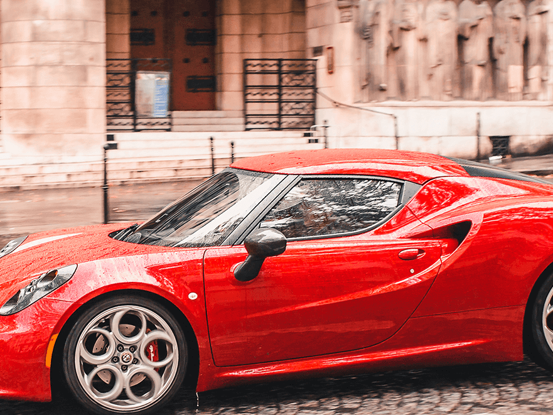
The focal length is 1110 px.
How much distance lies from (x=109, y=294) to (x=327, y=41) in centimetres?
1733

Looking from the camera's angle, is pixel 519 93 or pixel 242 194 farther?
pixel 519 93

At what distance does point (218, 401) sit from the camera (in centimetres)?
574

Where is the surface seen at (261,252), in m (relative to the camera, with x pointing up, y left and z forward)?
(-0.21, 0.07, 5.35)

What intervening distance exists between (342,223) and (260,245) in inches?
23.2

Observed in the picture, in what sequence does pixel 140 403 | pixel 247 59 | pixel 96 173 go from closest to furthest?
pixel 140 403, pixel 96 173, pixel 247 59

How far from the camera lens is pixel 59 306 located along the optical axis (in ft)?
17.3

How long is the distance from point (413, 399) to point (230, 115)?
1888cm

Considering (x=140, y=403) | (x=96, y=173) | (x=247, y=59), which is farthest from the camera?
(x=247, y=59)

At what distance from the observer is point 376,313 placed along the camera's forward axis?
18.4 feet

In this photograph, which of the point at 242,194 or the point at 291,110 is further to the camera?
the point at 291,110

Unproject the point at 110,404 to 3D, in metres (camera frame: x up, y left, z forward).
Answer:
(-0.94, 0.80, 5.39)

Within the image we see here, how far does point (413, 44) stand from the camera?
21595mm

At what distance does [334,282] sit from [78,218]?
9436mm

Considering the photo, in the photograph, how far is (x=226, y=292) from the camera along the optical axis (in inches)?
214

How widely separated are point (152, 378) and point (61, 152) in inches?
587

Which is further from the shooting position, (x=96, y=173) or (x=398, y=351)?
(x=96, y=173)

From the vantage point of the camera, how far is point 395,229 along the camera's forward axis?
5.75 meters

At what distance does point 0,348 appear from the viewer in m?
5.28

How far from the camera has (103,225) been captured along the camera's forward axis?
6.60 m

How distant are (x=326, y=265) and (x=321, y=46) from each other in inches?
685

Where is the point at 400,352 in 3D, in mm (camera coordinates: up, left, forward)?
(-735, -628, 5665)

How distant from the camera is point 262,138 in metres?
21.1
